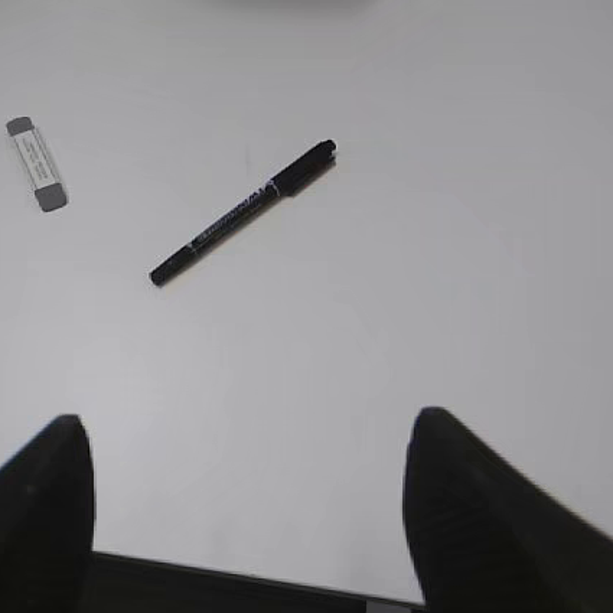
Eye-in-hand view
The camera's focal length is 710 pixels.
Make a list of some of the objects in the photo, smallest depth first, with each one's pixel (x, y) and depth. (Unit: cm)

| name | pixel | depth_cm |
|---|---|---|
| gray and white eraser | [49, 191] | 40.2 |
| black marker pen | [290, 181] | 40.6 |

